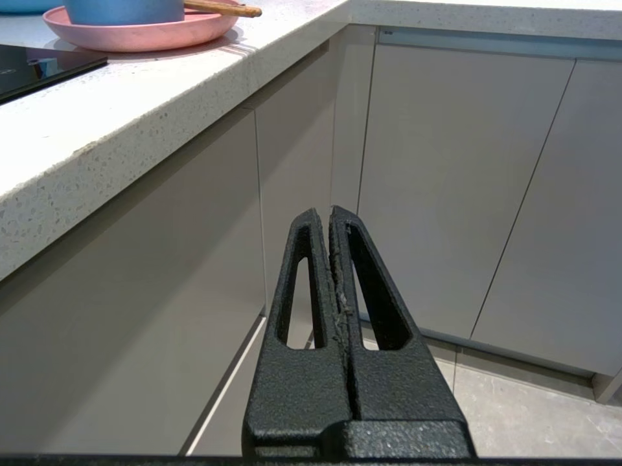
teleop here, will the grey cabinet doors fit between the pads at 0.2 metres open? Reply YES or NO.
NO.
What distance separates the grey cabinet doors from the camera (metres)? Number only.
0.840
